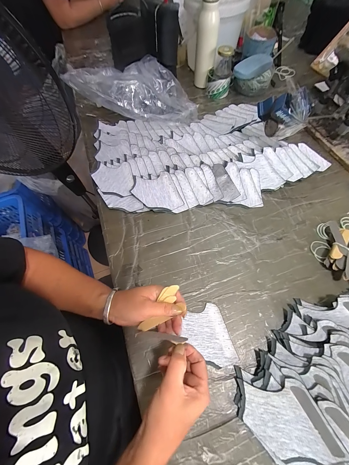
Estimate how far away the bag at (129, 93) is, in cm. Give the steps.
Opposite edges: (63, 79), (184, 90)
Real size ≈ 36.1 cm
Size in pixels = sqrt((184 - 63)^2 + (90 - 79)^2) = 121 px
Focal length ≈ 190 px
Depth = focal length * real size / size in pixels = 190 * 36.1 / 121 = 56.7 cm
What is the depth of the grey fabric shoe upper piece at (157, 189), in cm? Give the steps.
Opposite edges: (130, 191), (178, 191)
Real size ≈ 12.0 cm
Size in pixels = 178 - 130 = 48 px
Depth = focal length * real size / size in pixels = 190 * 12.0 / 48 = 47.5 cm
